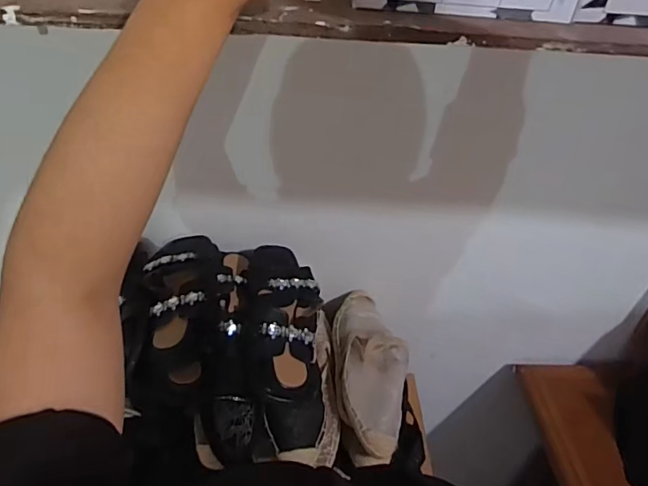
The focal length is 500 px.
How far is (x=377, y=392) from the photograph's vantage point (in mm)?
722

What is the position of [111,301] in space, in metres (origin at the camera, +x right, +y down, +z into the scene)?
(-0.133, 0.037, 0.302)

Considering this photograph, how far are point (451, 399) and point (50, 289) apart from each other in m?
0.94

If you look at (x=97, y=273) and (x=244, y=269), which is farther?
(x=244, y=269)

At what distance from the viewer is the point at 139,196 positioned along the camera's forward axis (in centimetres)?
28.6

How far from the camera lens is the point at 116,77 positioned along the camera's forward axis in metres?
0.26

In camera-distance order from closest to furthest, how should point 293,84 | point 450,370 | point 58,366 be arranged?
point 58,366, point 293,84, point 450,370

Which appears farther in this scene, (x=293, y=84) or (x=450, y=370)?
(x=450, y=370)

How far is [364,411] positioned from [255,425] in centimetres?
15.3

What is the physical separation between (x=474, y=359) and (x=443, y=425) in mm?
159

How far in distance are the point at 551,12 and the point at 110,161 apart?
0.30m

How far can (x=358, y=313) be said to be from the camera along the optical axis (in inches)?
32.92

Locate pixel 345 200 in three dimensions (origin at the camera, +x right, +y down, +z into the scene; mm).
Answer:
(33, -67, 784)

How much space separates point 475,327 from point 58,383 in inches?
32.77

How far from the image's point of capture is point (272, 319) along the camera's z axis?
68.4 centimetres

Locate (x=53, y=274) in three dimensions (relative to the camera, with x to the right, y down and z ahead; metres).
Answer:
(-0.152, 0.018, 0.268)

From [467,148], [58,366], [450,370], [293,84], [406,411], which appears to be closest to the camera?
[58,366]

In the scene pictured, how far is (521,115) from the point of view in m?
0.71

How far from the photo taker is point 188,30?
10.15 inches

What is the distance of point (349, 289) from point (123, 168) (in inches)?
26.32

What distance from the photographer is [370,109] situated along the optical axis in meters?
0.69

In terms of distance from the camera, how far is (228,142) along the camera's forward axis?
2.328 ft
